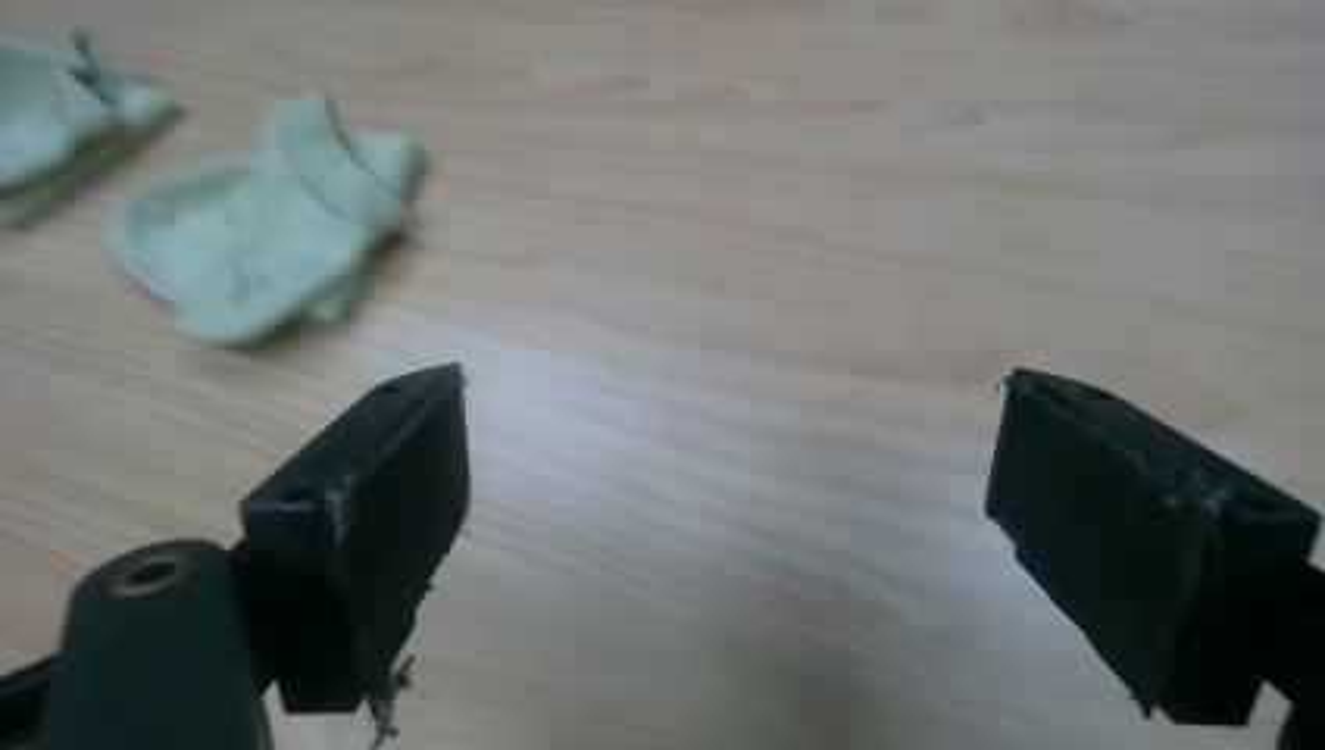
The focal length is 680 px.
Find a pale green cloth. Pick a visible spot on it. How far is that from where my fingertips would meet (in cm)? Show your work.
Where the fingertips would meet: pixel (715, 414), depth ≈ 11.2 cm
Pale green cloth: pixel (245, 235), depth ≈ 22.2 cm
Forward = object depth - fingertip depth = 22.2 - 11.2 = 11.0 cm
Right of the fingertips ≈ -14.6 cm
Down from the fingertips ≈ -5.2 cm
Total distance = √(forward² + right² + down²) = √(11.0² + (-14.6)² + (-5.2)²) = 19.0 cm
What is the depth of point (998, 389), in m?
0.169
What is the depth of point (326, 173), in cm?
21.4
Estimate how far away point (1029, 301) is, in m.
0.182
